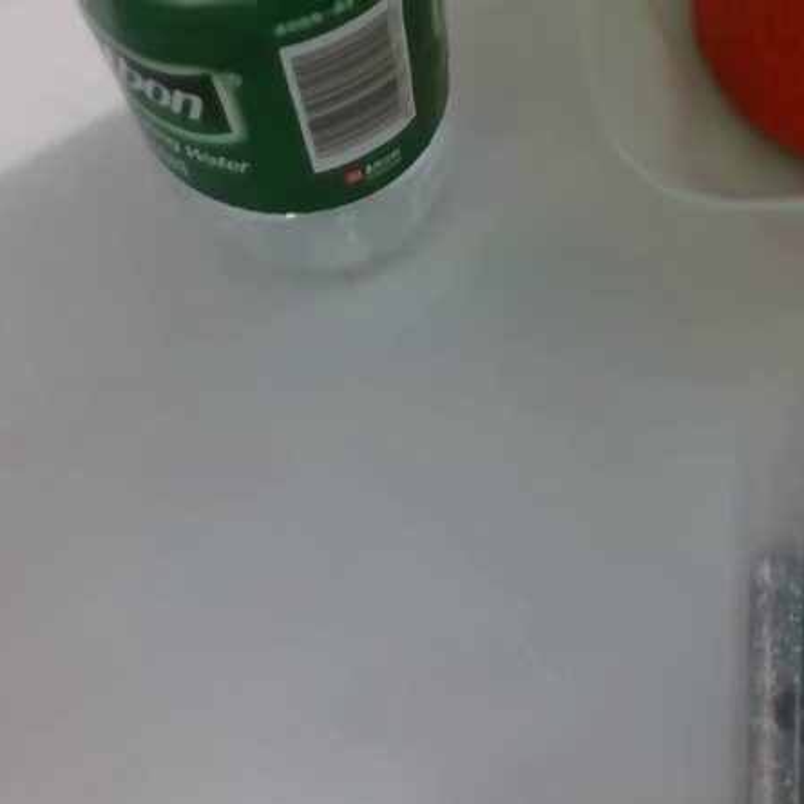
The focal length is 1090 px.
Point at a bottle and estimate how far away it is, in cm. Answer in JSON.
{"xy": [274, 93], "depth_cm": 16.6}
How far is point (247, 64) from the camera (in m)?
0.160
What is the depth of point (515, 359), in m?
0.218
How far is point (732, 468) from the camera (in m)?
0.211
